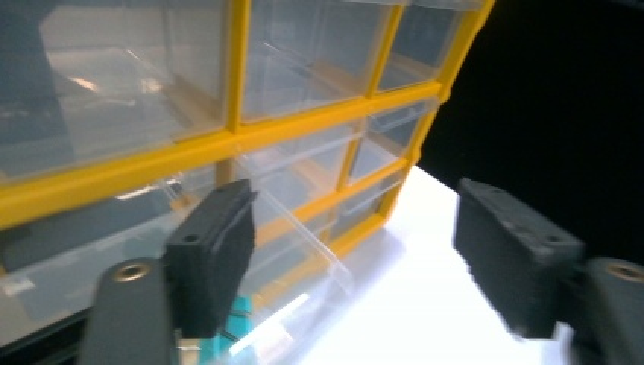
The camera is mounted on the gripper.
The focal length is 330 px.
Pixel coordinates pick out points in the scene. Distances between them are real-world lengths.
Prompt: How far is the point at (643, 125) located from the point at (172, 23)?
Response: 0.938 m

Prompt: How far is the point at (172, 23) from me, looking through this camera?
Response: 0.128 m

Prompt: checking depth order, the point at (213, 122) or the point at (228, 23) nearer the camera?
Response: the point at (228, 23)

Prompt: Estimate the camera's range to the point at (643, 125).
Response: 0.698 m

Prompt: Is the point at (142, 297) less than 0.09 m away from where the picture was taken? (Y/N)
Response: Y

